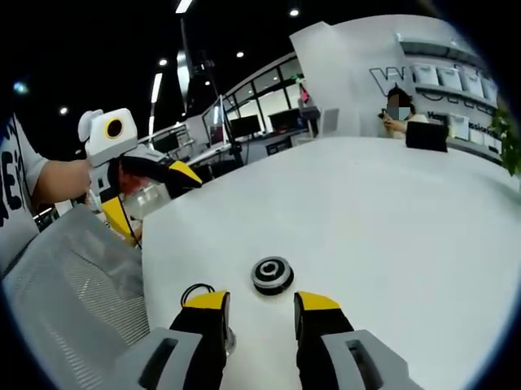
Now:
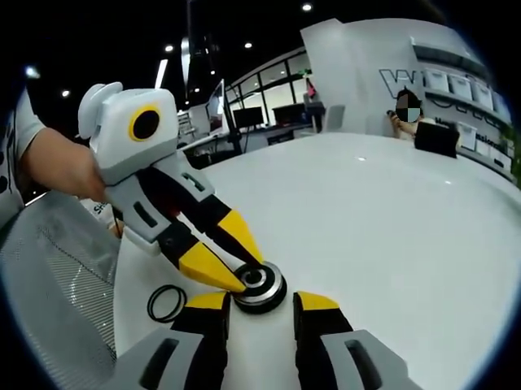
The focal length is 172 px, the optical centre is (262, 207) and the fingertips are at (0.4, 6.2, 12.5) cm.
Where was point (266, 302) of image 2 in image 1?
[278, 286]
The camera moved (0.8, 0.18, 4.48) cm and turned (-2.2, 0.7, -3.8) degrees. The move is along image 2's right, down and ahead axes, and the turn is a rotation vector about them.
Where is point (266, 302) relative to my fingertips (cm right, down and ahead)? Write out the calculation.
In image 1: (278, 286)
Lens distortion: too large to triangulate
Depth: about 10.9 cm
Right of the camera: about 0.3 cm
Down from the camera: about 6.8 cm
Offset = (right, down, depth) - fingertips = (0.3, 6.8, 10.9) - (0.4, 6.2, 12.5) = (-0.1, 0.6, -1.6) cm
Between the fingers? yes
